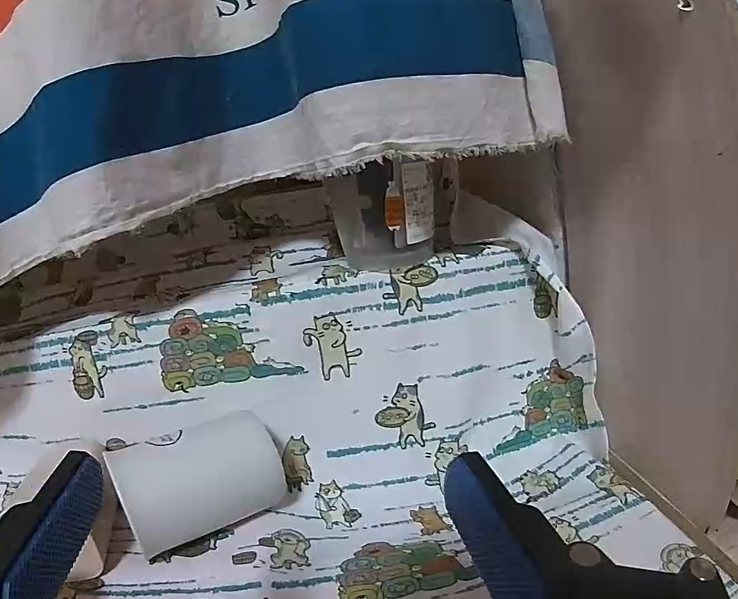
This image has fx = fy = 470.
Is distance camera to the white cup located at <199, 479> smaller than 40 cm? yes
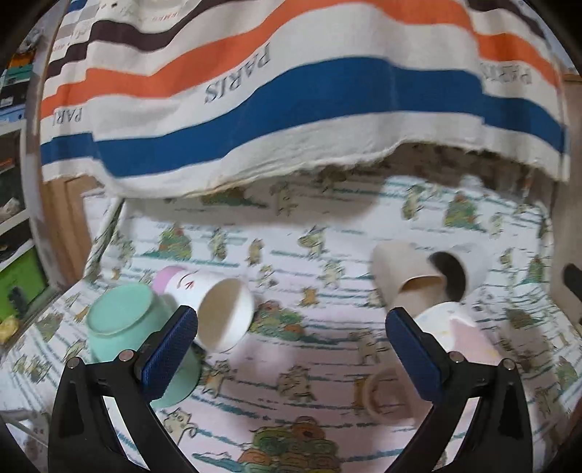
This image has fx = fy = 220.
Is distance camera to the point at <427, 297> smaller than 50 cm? yes
